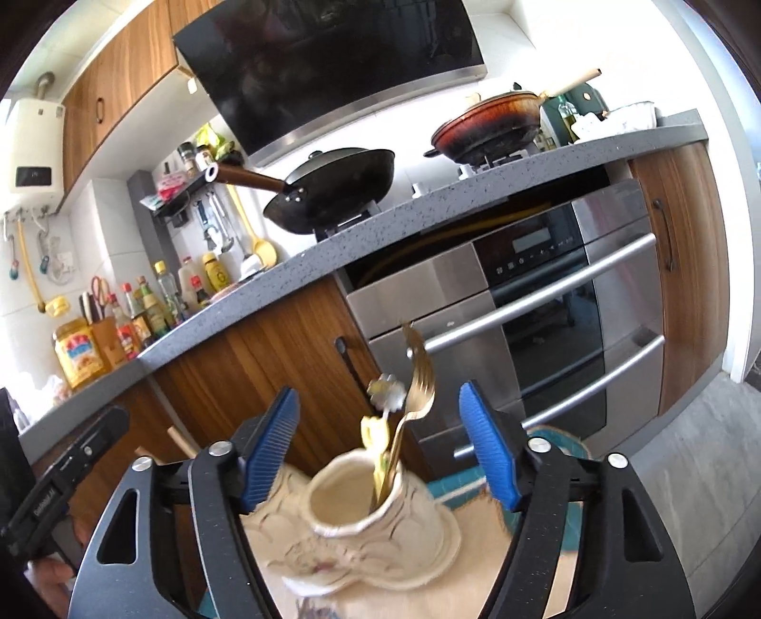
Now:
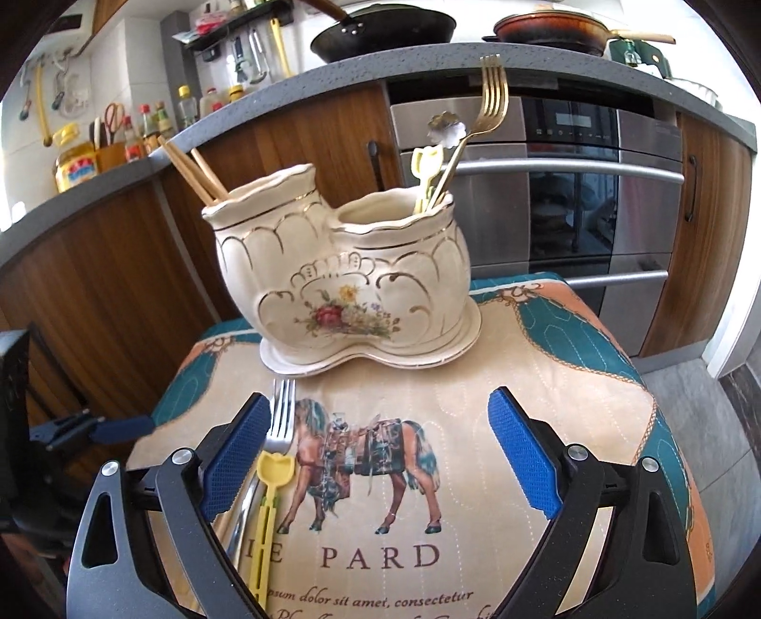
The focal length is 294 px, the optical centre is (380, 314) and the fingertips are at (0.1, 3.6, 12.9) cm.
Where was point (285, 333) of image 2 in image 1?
[294, 576]
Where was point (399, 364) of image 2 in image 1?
[393, 586]
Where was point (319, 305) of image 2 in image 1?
[314, 565]
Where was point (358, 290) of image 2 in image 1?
[340, 560]
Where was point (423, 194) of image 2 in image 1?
[378, 466]
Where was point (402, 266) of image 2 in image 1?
[367, 549]
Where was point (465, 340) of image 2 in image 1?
[446, 559]
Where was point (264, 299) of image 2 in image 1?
[269, 565]
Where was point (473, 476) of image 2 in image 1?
out of view
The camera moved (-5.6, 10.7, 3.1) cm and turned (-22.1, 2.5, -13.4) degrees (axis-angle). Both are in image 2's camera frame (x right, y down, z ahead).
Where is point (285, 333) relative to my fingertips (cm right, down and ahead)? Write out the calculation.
Match in image 1: (294, 576)
Lens distortion: too large to triangulate
Estimated depth ≈ 19.3 cm
Right of the camera ≈ -6.5 cm
Down from the camera ≈ 1.3 cm
From the fingertips = (right, down, depth) − fingertips = (-6.5, 1.3, 19.3) − (0.1, 3.6, 12.9) = (-6.6, -2.3, 6.4) cm
Between the fingers? no
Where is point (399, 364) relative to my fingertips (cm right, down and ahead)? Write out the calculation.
Match in image 1: (393, 586)
Lens distortion: too large to triangulate
Estimated depth ≈ 19.9 cm
Right of the camera = (x − centre x) × depth / focal length = (399 − 380) × 19.9 / 294 = 1.3 cm
Down from the camera = (y − centre y) × depth / focal length = (364 − 314) × 19.9 / 294 = 3.4 cm
From the fingertips = (right, down, depth) − fingertips = (1.3, 3.4, 19.9) − (0.1, 3.6, 12.9) = (1.2, -0.2, 7.0) cm
Between the fingers? no
